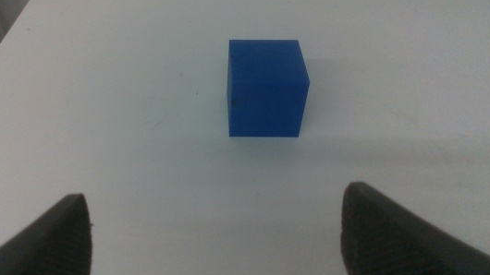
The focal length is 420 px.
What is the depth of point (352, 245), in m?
0.110
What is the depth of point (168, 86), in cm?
33.3
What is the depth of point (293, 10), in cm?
42.0
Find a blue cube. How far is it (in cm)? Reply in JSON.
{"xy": [268, 77], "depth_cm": 25.7}
